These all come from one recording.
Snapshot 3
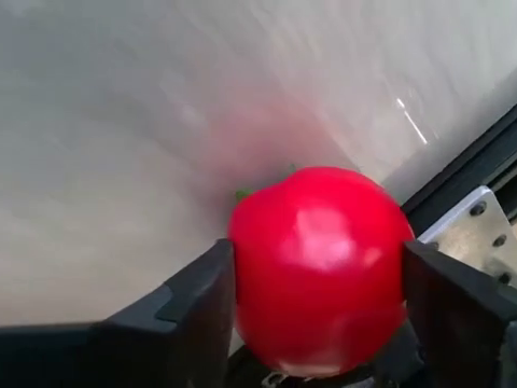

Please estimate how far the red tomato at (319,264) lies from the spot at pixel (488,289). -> distance from the red tomato at (319,264) to the spot at pixel (488,289) is roughly 4.2 cm
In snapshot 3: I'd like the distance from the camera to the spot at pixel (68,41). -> The depth of the spot at pixel (68,41) is 9.3 cm.
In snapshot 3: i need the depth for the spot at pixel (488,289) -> The camera sees the spot at pixel (488,289) at a depth of 6.7 cm.
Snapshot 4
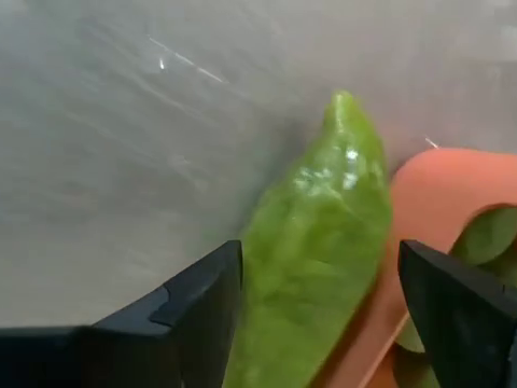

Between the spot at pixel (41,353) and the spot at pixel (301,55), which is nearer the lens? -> The nearer to the camera, of the spot at pixel (301,55) and the spot at pixel (41,353), is the spot at pixel (41,353).
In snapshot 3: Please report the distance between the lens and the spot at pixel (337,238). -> Looking through the camera, the spot at pixel (337,238) is about 9.7 cm away.
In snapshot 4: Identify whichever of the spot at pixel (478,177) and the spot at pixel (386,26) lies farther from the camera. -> Measured from the camera, the farther of the spot at pixel (478,177) and the spot at pixel (386,26) is the spot at pixel (386,26).
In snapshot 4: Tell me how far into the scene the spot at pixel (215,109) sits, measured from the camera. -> The spot at pixel (215,109) appears at a camera distance of 12.8 cm.
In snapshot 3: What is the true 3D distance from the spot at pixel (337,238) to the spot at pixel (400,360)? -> The distance of the spot at pixel (337,238) from the spot at pixel (400,360) is about 8.6 cm.
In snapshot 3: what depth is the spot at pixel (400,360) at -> The estimated depth of the spot at pixel (400,360) from the camera is 14.6 cm.
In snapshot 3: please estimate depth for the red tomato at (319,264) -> Measured from the camera, the red tomato at (319,264) is 9.6 cm away.
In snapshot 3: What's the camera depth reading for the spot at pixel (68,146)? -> Relative to the camera, the spot at pixel (68,146) sits at a depth of 11.0 cm.
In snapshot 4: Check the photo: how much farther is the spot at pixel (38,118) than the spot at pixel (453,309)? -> The distance from the camera to the spot at pixel (38,118) minus the distance to the spot at pixel (453,309) comes out to 3.8 cm.
